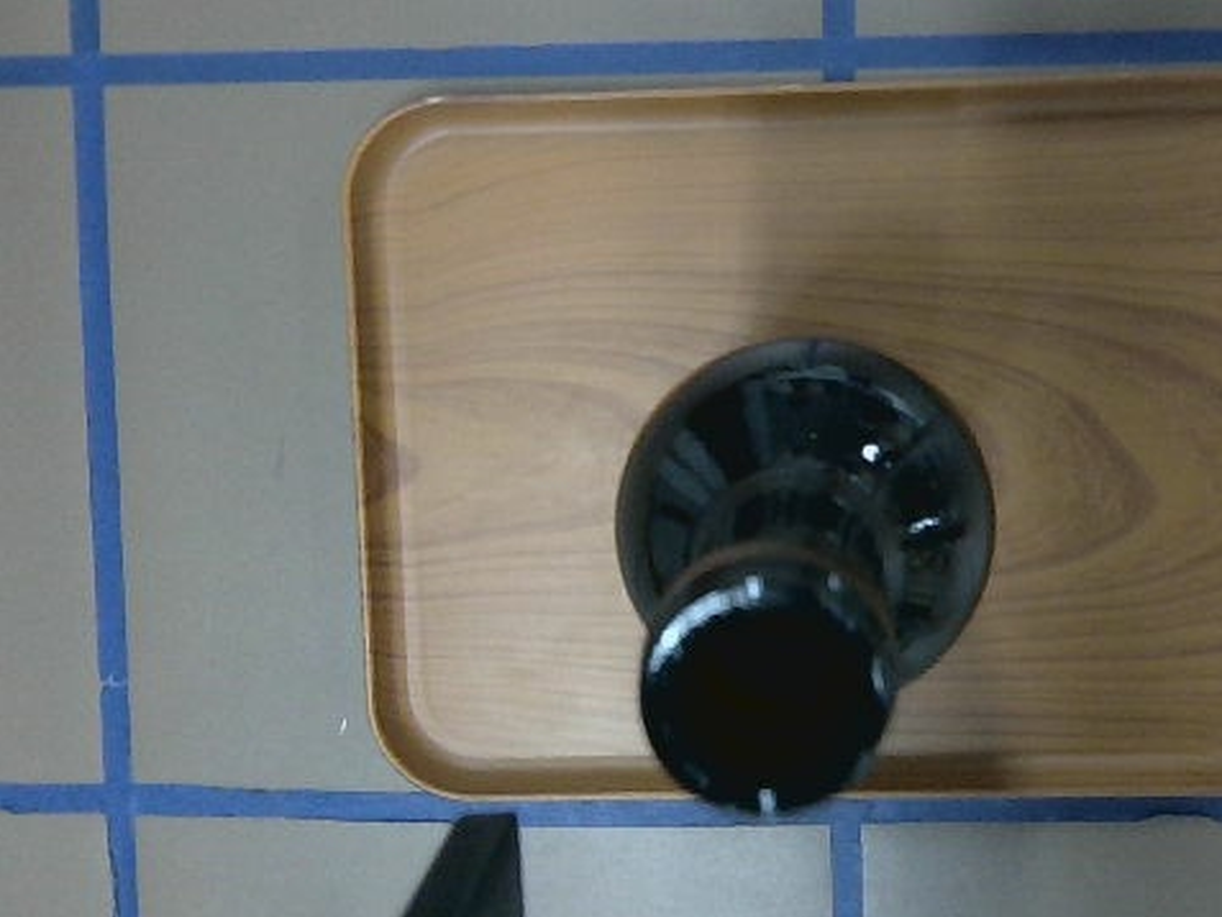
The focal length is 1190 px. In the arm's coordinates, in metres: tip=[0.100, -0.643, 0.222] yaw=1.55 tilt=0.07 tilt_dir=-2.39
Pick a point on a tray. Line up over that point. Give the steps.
Tray: pixel (1110, 259)
Where the gripper would land: (856, 551)
Offset right in the picture: about 0.080 m
Offset up in the picture: about 0.093 m
Picture right, in the arm's axes = (cos(yaw), sin(yaw)) = (cos(1.55), sin(1.55)) = (0.021, 1.000)
Picture up, in the arm's axes = (-sin(yaw), cos(yaw)) = (-1.000, 0.021)
Move = offset right * picture right + offset up * picture up = 0.080 * (0.021, 1.000) + 0.093 * (-1.000, 0.021) = (-0.091, 0.082) m
Goal = tip + move = (0.100, -0.643) + (-0.091, 0.082) = (0.009, -0.561) m
Distance to move = sqrt((-0.091)^2 + 0.082^2) = 0.122 m
Lined up already (within 0.02 m)? 0.122 >= 0.02, so no
